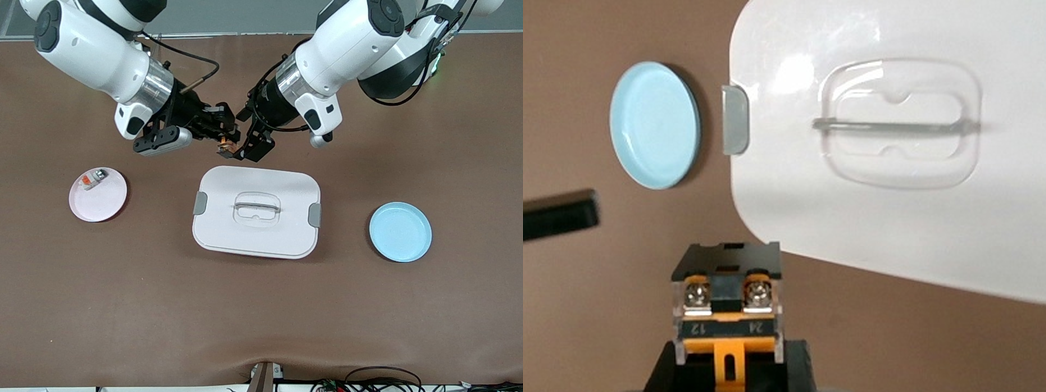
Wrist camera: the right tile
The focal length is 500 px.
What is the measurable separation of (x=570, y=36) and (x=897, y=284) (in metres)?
0.66

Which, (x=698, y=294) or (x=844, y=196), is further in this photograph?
(x=844, y=196)

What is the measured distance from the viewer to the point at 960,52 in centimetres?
34.4

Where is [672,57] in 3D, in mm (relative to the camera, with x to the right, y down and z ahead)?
(-158, -196, 689)

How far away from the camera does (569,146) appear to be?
0.86 m

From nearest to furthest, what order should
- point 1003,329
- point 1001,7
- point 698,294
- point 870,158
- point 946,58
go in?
point 698,294, point 1001,7, point 946,58, point 870,158, point 1003,329

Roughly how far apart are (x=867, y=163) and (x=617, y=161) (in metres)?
0.52

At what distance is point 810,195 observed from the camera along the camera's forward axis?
429 millimetres

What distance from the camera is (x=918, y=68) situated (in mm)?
361

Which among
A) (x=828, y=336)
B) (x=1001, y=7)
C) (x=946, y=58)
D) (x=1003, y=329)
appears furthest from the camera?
(x=828, y=336)

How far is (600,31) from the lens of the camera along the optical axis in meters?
0.77

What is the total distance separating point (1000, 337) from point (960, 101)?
0.913 feet

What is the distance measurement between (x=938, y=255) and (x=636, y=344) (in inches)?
24.73

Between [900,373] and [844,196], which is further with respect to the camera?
[900,373]

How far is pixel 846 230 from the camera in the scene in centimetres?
41.7

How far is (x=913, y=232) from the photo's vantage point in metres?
0.39

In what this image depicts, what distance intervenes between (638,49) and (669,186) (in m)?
0.21

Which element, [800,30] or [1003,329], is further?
[1003,329]

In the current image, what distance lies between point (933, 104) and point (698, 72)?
39.3 cm

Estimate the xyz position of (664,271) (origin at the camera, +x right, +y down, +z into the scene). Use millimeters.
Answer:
(-187, 117, 771)

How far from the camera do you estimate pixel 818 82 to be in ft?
1.34

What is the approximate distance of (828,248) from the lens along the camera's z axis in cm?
43.0

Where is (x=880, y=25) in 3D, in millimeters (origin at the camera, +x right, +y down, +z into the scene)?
(71, -128, 371)
